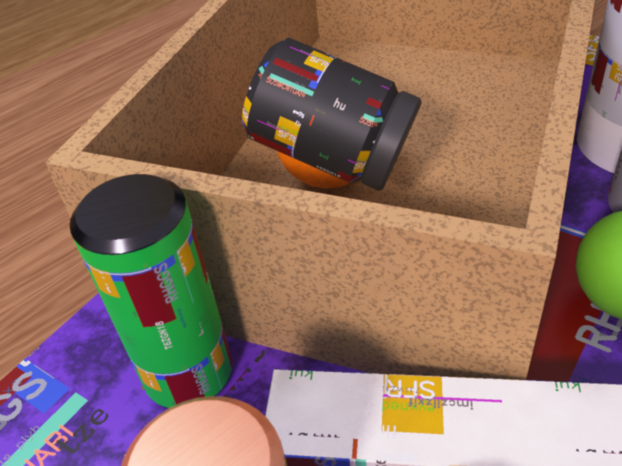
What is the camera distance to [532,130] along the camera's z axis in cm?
52.8

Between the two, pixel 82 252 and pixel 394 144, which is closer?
pixel 82 252

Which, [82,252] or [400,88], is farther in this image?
[400,88]

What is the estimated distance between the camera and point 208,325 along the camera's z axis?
0.34 m

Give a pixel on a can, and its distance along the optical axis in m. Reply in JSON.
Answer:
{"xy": [154, 285], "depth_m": 0.301}

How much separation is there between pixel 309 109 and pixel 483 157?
0.621 feet

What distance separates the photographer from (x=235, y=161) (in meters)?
0.53

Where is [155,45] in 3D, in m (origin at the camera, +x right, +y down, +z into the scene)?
(-0.164, -0.197, 0.697)

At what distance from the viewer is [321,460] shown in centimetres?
30.9

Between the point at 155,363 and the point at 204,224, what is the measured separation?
76 mm

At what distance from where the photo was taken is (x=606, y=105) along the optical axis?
0.46m

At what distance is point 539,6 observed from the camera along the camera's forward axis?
57.1 centimetres

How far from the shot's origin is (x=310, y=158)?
394mm

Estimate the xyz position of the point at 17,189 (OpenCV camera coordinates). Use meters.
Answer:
(-0.239, -0.036, 0.539)

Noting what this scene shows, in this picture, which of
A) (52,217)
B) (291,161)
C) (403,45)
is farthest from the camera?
(403,45)

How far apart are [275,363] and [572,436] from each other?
16.7 centimetres

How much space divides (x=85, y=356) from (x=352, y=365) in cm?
16.5

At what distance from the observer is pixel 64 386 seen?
0.39 meters
